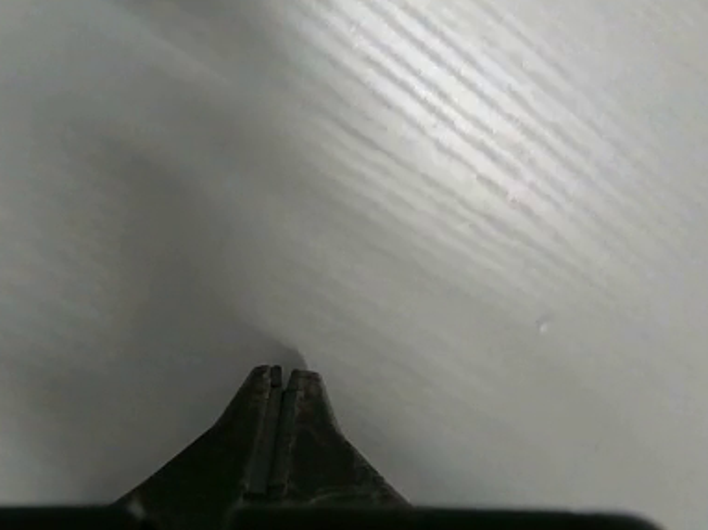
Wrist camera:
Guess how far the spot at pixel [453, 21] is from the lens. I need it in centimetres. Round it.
14
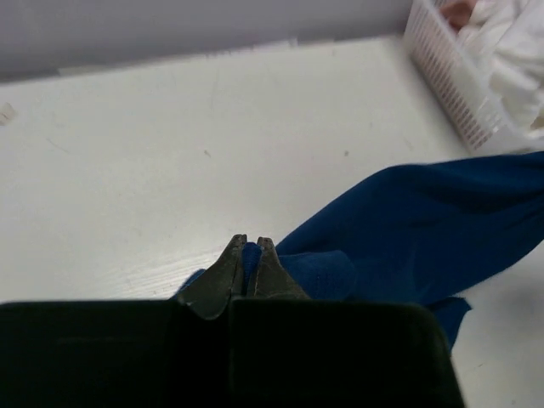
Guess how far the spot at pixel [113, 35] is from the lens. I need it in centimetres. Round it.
47
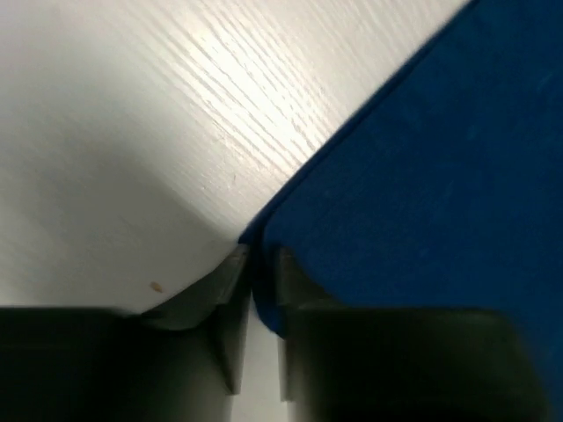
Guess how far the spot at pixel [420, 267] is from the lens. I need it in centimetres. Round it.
17
